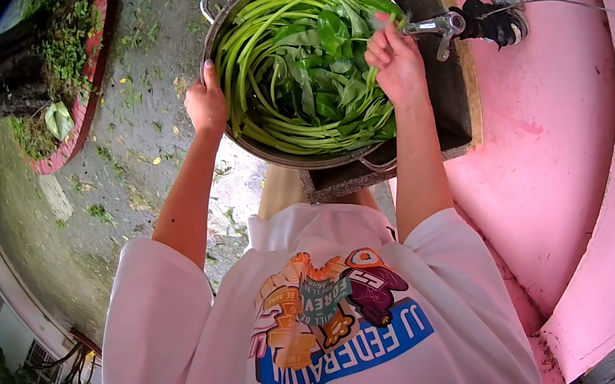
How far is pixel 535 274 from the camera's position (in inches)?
13.54

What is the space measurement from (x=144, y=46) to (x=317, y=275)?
5.091ft

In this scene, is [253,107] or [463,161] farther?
[463,161]

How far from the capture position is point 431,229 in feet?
0.93

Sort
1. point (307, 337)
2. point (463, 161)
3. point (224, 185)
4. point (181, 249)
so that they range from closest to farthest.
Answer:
point (307, 337), point (181, 249), point (463, 161), point (224, 185)

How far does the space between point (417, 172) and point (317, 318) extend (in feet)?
0.72

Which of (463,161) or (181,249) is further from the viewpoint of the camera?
(463,161)

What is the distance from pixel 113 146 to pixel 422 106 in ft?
6.14

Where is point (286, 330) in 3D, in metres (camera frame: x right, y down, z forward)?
(-0.019, 0.113, 0.179)

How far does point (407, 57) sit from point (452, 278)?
282 mm

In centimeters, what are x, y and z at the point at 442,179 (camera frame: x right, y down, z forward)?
(17.6, -1.9, 29.0)

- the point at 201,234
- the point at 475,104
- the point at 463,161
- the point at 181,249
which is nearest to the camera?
the point at 181,249

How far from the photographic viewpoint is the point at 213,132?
33.1cm

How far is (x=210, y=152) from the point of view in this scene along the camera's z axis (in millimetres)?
326

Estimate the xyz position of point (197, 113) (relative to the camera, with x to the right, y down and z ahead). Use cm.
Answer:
(-16.6, -11.9, 33.3)

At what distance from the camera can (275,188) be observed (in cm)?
68.7

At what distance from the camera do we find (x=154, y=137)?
4.280 ft

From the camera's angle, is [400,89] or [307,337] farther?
[400,89]

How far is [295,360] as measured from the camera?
176 millimetres

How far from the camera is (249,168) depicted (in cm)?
136.7

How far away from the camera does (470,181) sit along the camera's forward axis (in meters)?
0.61

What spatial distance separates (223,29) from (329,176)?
395 millimetres

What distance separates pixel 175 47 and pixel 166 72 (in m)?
0.16
